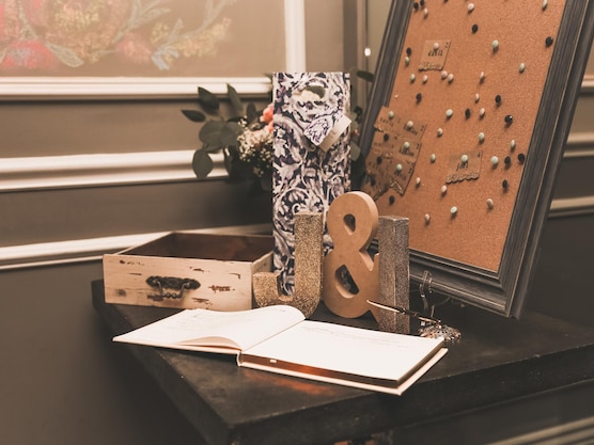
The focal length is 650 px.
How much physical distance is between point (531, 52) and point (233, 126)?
669mm

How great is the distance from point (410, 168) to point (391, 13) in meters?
0.37

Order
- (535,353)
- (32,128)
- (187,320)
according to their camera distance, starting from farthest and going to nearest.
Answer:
(32,128)
(187,320)
(535,353)

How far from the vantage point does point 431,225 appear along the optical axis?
114 cm

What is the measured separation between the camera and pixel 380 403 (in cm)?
81

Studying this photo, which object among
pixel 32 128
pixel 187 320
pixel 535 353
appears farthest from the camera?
pixel 32 128

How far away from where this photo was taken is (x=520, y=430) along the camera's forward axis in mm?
1526

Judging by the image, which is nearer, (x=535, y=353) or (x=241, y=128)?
(x=535, y=353)

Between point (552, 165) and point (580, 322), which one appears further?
point (580, 322)

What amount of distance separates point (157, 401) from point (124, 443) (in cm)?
12

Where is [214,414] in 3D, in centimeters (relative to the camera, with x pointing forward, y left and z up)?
(76, 10, -23)

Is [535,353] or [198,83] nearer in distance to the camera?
[535,353]

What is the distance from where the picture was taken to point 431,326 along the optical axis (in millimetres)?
1015

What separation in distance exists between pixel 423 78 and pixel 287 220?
372 millimetres

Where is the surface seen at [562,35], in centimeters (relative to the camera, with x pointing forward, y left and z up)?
(94, -39, 27)

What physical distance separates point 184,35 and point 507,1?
0.77 meters

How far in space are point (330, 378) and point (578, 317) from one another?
88 cm

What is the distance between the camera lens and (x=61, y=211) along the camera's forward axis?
1.44m

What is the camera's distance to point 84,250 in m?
1.46

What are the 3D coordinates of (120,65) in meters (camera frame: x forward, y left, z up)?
(1.48, 0.41, 0.36)

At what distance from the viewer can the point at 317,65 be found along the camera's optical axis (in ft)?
5.55

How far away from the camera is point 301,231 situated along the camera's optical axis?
1.11 meters

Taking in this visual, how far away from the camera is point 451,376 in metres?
0.85
